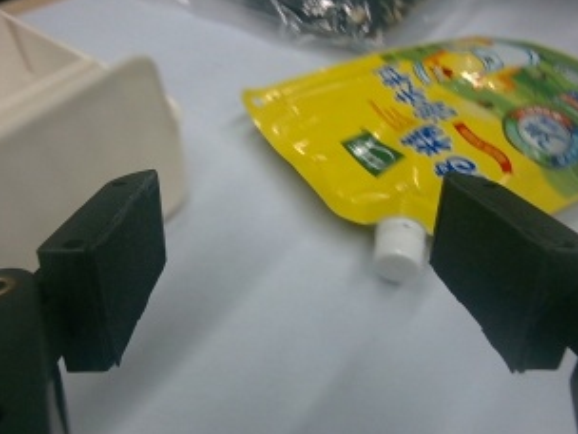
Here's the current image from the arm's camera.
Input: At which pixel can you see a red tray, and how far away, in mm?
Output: Not found.
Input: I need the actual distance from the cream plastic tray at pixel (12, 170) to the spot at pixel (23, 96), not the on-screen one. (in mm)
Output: 176
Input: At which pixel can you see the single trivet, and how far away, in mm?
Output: Not in this picture.
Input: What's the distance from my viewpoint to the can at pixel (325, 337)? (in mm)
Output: Can't see any can.
